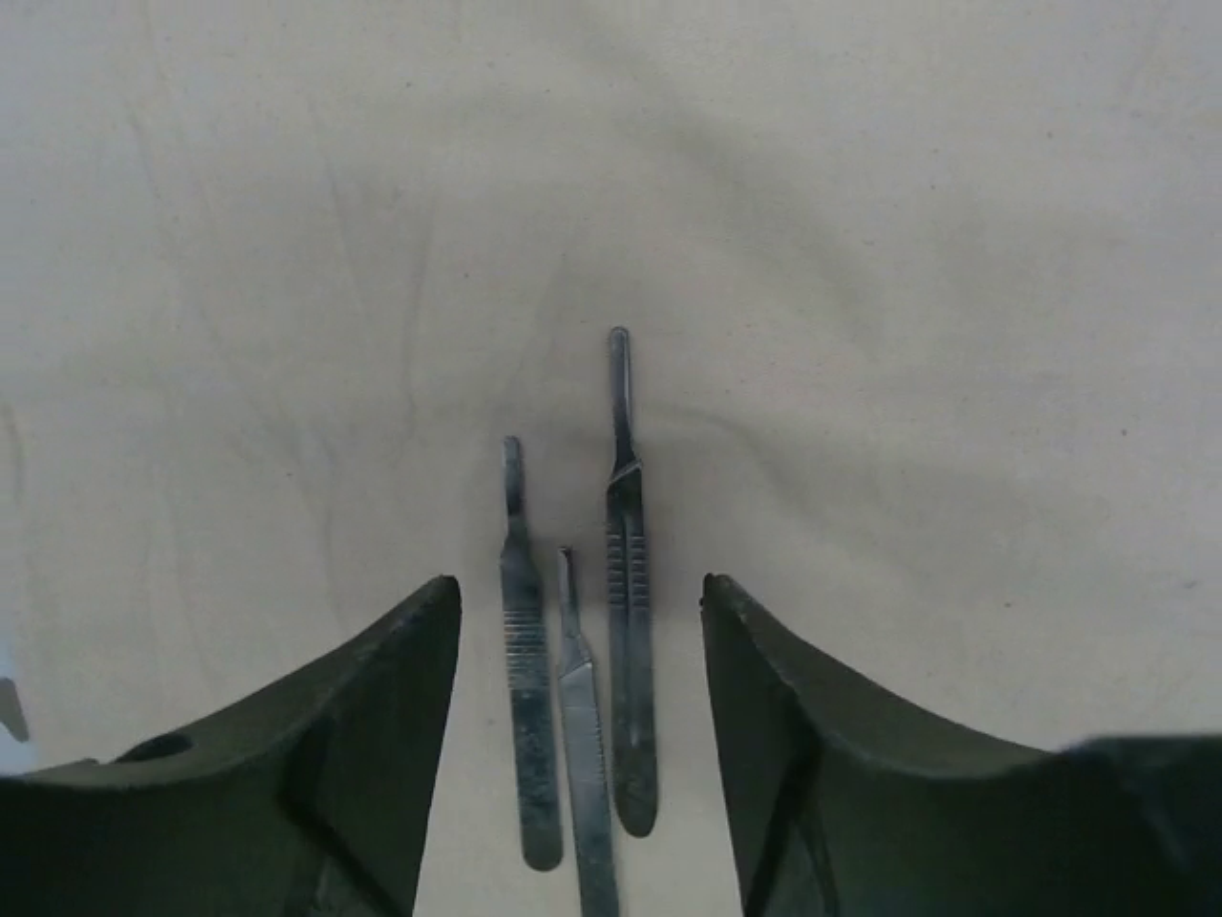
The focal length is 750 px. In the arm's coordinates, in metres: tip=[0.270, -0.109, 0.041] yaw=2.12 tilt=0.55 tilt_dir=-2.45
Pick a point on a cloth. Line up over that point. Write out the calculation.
Cloth: pixel (329, 247)
Going straight down, the gripper lands at: (596, 536)
Offset right in the picture ≈ -0.057 m
Offset up in the picture ≈ 0.064 m
Picture right, in the arm's axes = (cos(yaw), sin(yaw)) = (cos(2.12), sin(2.12)) = (-0.522, 0.853)
Picture up, in the arm's axes = (-sin(yaw), cos(yaw)) = (-0.853, -0.522)
Move = offset right * picture right + offset up * picture up = -0.057 * (-0.522, 0.853) + 0.064 * (-0.853, -0.522) = (-0.025, -0.082) m
Goal = tip + move = (0.270, -0.109) + (-0.025, -0.082) = (0.245, -0.191) m
Length of the move = sqrt((-0.025)^2 + (-0.082)^2) = 0.086 m
Lined up already (within 0.02 m)? 0.086 >= 0.02, so no
